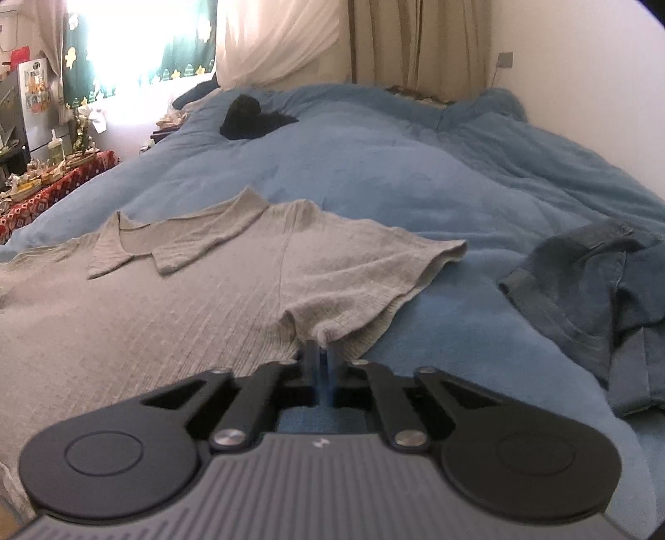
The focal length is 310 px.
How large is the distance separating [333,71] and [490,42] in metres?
1.11

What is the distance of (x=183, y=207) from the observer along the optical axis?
1.627 feet

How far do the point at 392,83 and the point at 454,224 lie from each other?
5.976ft

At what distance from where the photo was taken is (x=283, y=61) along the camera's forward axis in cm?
169.3

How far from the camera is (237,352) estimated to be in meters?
0.21

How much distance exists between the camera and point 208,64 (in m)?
1.76

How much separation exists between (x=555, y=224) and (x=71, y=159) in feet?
7.35

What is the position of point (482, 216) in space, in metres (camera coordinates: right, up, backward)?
(0.207, 0.075, -0.361)

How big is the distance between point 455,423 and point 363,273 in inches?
7.69

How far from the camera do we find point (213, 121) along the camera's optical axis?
1332 millimetres

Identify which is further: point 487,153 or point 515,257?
point 487,153

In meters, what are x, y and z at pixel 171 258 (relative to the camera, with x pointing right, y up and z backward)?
(-0.188, 0.019, -0.350)

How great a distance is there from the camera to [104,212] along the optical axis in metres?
0.53

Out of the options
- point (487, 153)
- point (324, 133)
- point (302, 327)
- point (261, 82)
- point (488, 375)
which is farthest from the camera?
point (261, 82)

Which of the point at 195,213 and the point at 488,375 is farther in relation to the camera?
the point at 195,213

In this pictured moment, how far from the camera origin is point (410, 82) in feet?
5.52

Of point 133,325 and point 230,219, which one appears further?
point 230,219

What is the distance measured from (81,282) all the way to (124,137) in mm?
2772

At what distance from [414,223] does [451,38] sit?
1.98m

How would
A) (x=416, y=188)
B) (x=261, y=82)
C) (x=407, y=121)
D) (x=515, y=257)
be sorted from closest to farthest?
(x=515, y=257) < (x=416, y=188) < (x=407, y=121) < (x=261, y=82)

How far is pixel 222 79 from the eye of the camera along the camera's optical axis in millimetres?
1759

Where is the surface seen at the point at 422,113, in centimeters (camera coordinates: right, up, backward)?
(53.3, 86.7, -145.1)

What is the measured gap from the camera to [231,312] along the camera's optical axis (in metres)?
0.25
